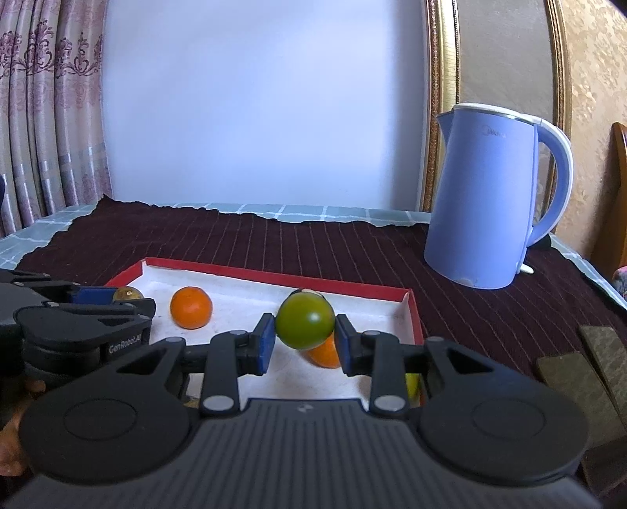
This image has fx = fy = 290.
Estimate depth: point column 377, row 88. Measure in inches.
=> Roughly 26.9 in
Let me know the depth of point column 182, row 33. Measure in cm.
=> Roughly 72.1 cm
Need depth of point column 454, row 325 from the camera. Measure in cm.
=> Roughly 26.9 cm
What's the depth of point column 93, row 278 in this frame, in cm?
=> Roughly 34.0 cm
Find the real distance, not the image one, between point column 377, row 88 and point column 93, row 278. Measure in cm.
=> Roughly 77.0 cm
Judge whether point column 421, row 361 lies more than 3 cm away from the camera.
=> Yes
